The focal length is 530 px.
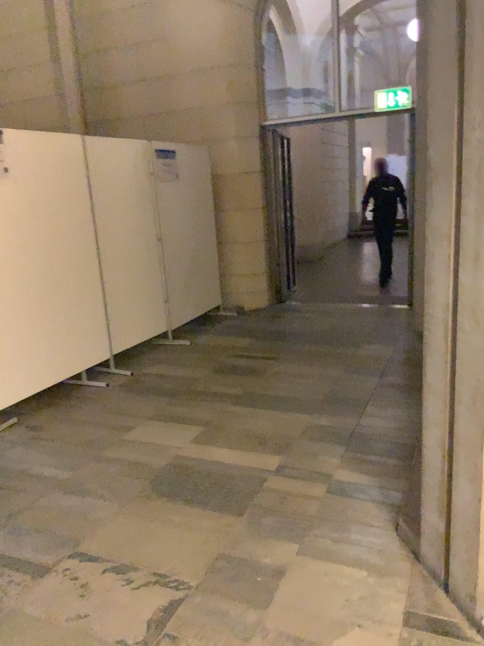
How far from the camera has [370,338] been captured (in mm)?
4895

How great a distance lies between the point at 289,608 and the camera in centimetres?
186

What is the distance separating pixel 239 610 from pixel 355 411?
1773 mm

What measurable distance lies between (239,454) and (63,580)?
1.17m

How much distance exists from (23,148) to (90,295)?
1234 millimetres

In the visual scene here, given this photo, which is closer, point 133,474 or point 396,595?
point 396,595

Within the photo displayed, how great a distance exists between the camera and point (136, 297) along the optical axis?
4941 millimetres

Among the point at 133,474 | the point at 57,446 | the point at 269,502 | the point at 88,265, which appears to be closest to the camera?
the point at 269,502

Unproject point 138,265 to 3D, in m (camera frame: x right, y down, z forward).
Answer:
(-0.96, -0.48, 4.97)

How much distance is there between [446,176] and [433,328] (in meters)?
0.49

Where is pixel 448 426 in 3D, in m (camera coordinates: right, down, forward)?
(0.70, 0.37, 1.78)

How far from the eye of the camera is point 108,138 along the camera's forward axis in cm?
454

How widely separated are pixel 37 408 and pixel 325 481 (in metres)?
2.17

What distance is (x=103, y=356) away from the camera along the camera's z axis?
450 centimetres

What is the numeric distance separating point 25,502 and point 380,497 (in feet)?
5.66

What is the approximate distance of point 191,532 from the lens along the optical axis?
2320mm

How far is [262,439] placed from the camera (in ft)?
10.3

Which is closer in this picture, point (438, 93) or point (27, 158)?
point (438, 93)

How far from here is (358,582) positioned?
77.2 inches

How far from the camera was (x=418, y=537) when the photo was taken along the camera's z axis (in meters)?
2.01

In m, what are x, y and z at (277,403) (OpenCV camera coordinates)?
(0.25, 0.60, 3.63)

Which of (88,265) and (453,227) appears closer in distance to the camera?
(453,227)

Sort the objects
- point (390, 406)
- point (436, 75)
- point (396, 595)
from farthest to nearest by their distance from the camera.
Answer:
point (390, 406) > point (396, 595) > point (436, 75)
